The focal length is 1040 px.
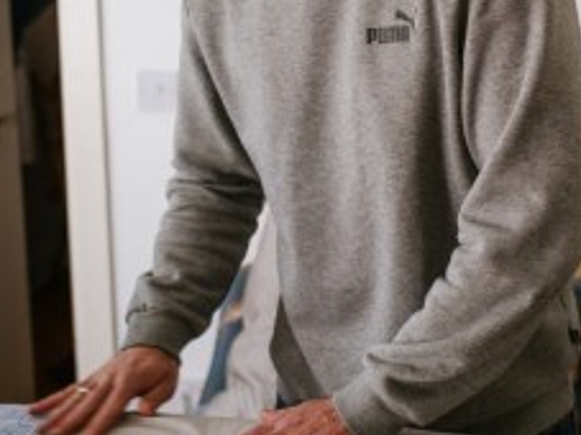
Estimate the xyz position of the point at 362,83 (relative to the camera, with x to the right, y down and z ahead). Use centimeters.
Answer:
(8, -14, 110)

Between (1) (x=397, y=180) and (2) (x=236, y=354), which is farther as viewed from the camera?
(2) (x=236, y=354)

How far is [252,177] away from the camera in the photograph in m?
1.36

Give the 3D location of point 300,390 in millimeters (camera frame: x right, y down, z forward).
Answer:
(16, 207, 1291)

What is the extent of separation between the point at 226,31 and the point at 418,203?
0.32 m

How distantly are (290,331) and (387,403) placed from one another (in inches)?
12.6

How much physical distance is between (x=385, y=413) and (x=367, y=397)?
0.07 ft

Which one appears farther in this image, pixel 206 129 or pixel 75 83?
pixel 75 83

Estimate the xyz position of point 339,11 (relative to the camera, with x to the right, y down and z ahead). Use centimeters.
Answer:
(5, -22, 111)

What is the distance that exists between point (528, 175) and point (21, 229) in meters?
2.65

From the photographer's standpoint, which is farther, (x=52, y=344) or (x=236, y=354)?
(x=52, y=344)

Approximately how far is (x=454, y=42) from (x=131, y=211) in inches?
63.1

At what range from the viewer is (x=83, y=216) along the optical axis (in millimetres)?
2559

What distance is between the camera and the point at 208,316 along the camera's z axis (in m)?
1.31

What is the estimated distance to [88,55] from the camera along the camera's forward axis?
8.10 ft

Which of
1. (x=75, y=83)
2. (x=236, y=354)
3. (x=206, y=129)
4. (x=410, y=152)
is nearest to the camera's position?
(x=410, y=152)

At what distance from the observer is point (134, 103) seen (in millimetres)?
2489

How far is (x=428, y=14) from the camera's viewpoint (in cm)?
105

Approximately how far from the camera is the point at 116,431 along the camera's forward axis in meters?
1.11

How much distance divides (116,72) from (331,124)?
4.66 feet

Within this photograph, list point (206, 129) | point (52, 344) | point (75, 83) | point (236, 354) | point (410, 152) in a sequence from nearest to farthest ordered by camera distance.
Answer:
point (410, 152), point (206, 129), point (236, 354), point (75, 83), point (52, 344)

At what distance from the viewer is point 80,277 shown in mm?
2595

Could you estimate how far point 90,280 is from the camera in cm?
259
